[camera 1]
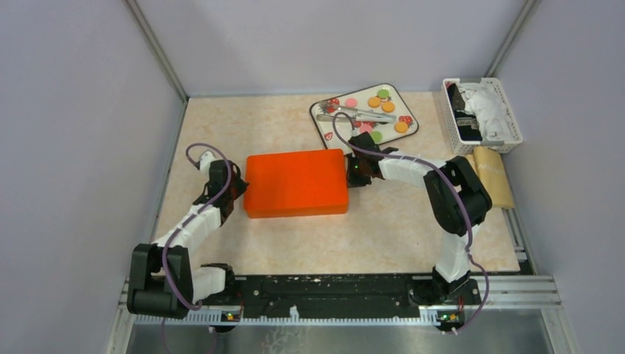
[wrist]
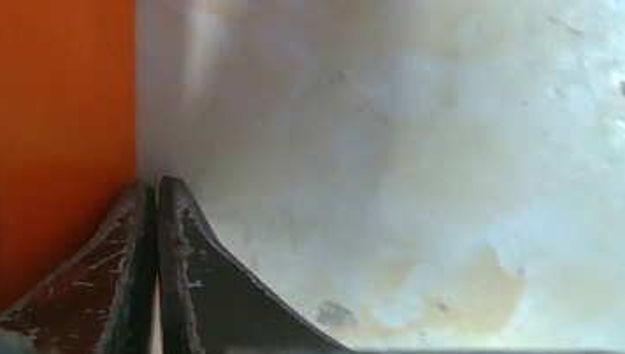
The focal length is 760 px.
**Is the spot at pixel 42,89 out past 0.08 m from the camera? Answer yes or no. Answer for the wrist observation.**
yes

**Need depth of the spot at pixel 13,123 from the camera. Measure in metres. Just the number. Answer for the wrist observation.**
0.102

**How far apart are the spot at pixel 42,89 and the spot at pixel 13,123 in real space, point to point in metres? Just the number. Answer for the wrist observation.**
0.008

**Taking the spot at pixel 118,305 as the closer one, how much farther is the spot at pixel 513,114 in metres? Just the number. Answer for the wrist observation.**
0.044

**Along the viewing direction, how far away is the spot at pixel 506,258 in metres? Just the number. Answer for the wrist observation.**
0.144

